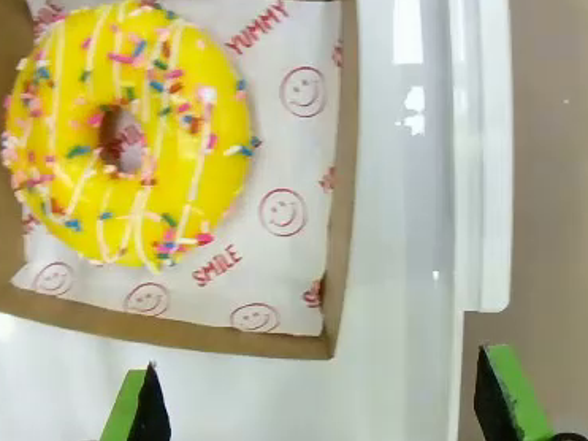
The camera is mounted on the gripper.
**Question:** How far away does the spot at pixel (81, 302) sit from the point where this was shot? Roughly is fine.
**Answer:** 22 centimeters

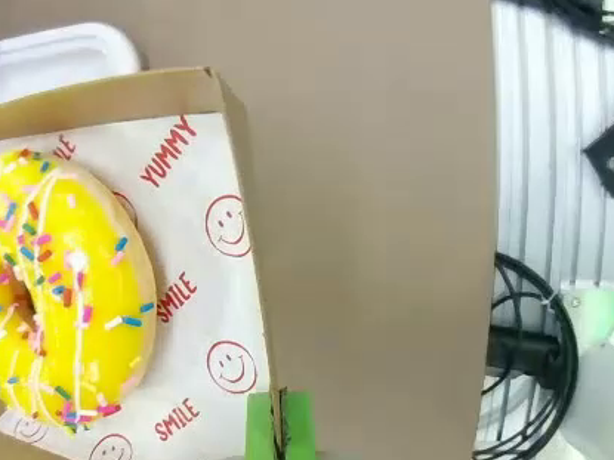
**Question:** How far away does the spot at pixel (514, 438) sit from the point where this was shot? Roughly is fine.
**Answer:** 49 centimeters

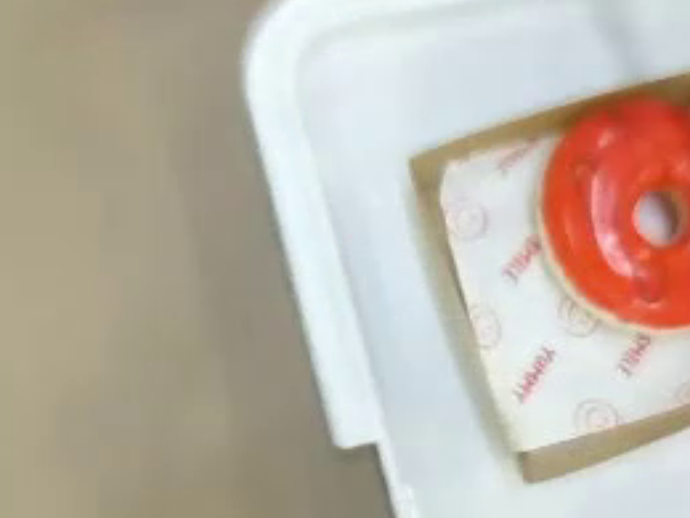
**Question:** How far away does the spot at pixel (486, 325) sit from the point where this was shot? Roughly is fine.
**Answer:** 37 centimeters

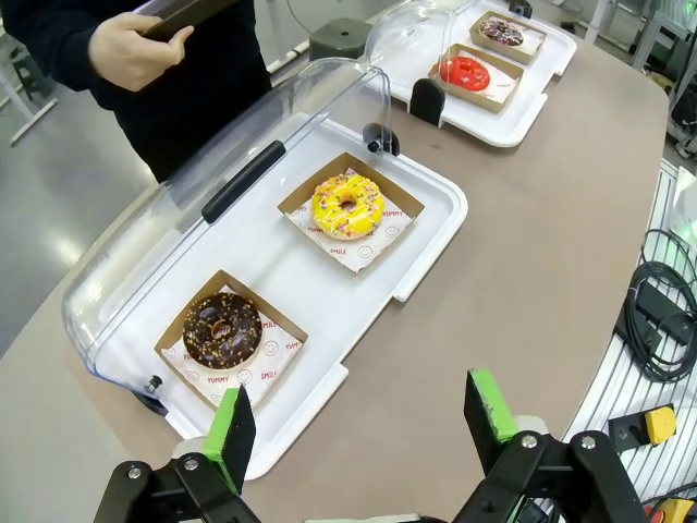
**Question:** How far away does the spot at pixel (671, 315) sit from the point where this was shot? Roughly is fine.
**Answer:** 56 centimeters

